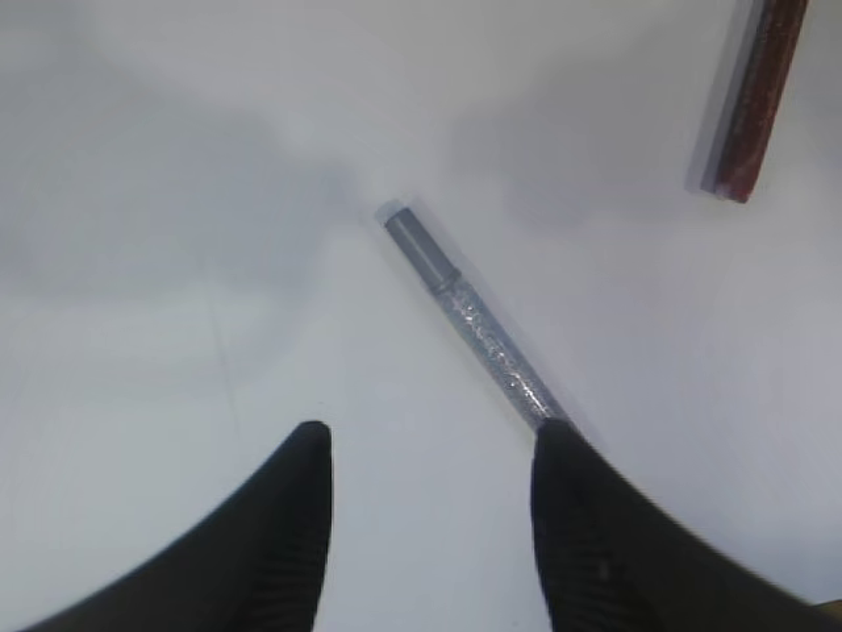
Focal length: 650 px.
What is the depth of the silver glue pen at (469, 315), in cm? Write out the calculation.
Physical size ≈ 1.5 cm
Edge pixels: (454, 327), (485, 304)
Size in pixels = √((485 - 454)² + (327 - 304)²) = 39 px
Distance from the camera = focal length · physical size / size in pixels = 650 · 1.5 / 39 = 25.0 cm
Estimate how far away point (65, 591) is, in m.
0.245
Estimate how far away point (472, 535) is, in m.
0.263
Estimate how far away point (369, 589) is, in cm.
26.0
